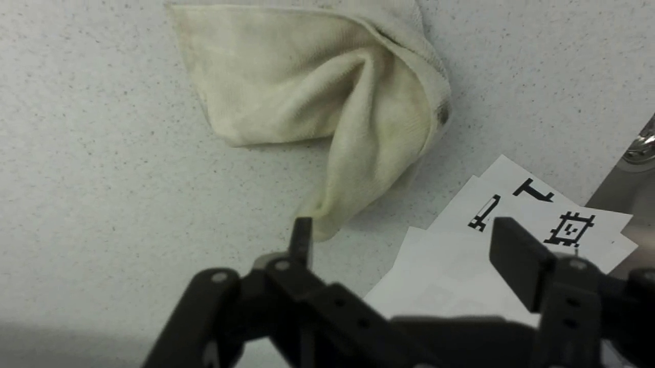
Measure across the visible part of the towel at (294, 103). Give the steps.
Actual span ≈ 17.0 cm
Opposite edges: (217, 134), (433, 48)
Span in pixels = √((433 - 217)² + (134 - 48)²) = 232 px
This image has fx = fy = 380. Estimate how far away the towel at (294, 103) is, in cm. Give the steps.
Depth = focal length · actual span / span in pixels = 380 · 17.0 / 232 = 27.8 cm
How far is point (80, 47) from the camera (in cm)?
25.8
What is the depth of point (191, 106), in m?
0.284
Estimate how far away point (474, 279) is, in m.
0.403
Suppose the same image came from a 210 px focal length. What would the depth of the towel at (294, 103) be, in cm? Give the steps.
Depth = focal length · actual span / span in pixels = 210 · 17.0 / 232 = 15.4 cm
